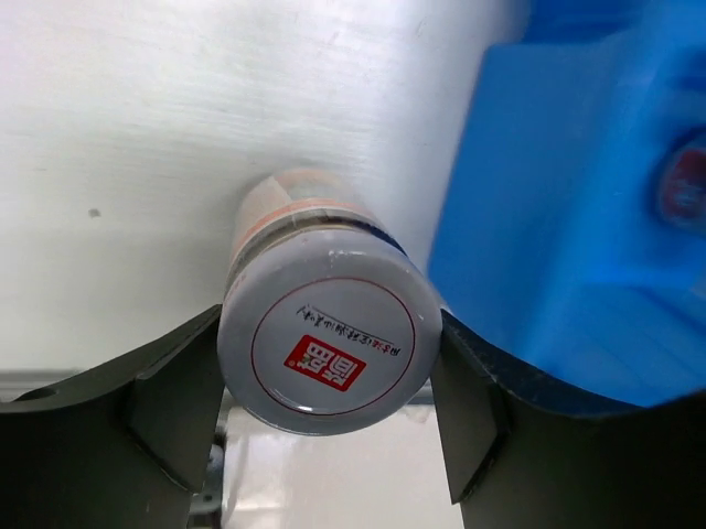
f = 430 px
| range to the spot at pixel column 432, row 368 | 5.0 inches |
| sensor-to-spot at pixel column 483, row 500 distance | 3.5 inches |
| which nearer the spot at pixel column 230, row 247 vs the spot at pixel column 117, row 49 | the spot at pixel column 117, row 49 |
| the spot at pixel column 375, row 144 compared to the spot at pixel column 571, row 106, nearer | the spot at pixel column 571, row 106 |
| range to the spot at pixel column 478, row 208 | 8.1 inches |
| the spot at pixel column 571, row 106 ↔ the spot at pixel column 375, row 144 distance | 3.9 inches |
